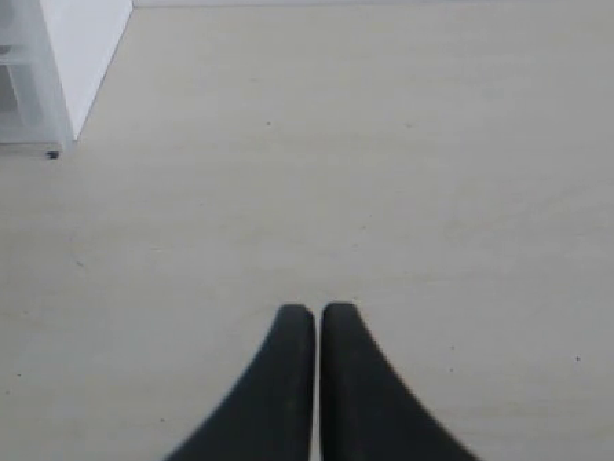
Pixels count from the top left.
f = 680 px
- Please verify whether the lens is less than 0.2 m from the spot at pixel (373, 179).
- no
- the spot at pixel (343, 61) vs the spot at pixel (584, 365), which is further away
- the spot at pixel (343, 61)
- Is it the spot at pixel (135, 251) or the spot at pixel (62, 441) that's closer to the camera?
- the spot at pixel (62, 441)
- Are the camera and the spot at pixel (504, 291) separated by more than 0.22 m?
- yes
